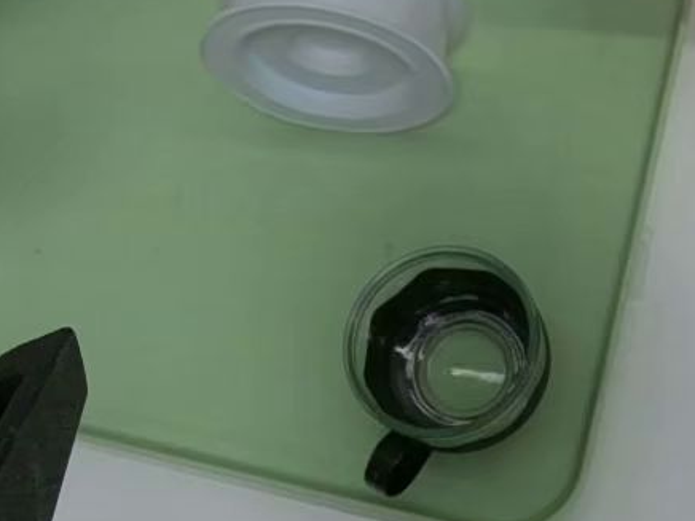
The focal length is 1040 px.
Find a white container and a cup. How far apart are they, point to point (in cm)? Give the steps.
White container: pixel (337, 31), depth ≈ 42.1 cm
Cup: pixel (450, 357), depth ≈ 44.0 cm
Difference across the image ≈ 14.1 cm
Depth difference = 44.0 - 42.1 = 1.9 cm
Straight-line distance = √(difference across the image² + depth difference²) = √(14.1² + 1.9²) = 14.2 cm
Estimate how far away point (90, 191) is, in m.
0.515
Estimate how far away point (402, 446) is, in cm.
40.4
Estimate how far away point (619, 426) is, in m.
0.418
